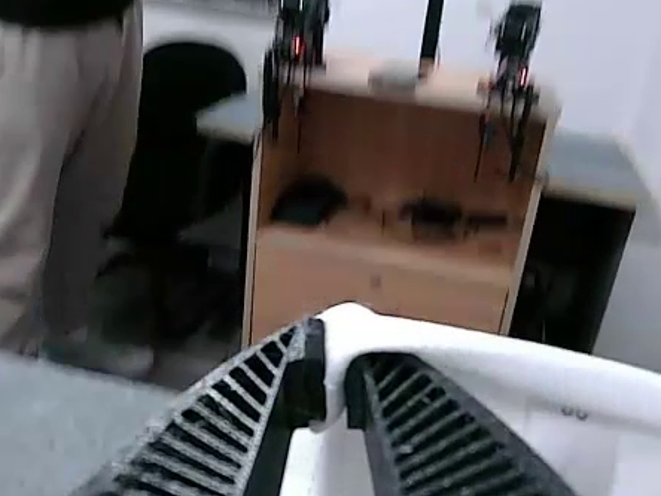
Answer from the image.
<question>Estimate the true distance between the wooden cabinet at (389,166) and the point at (621,12). Tell me briefly.</question>
<answer>Somewhere around 0.59 meters.</answer>
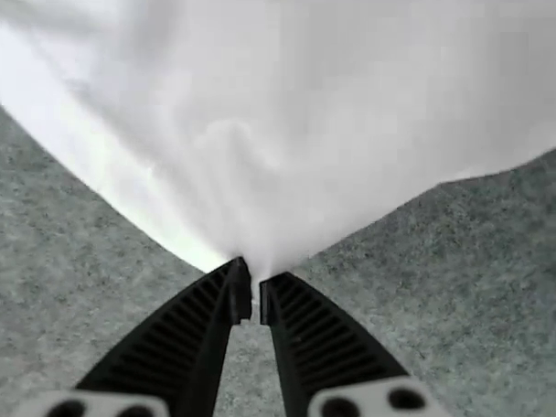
<question>Estimate the true distance between the point at (336,300) and the point at (298,146). Tell me briefly.</question>
<answer>Somewhere around 0.07 meters.</answer>
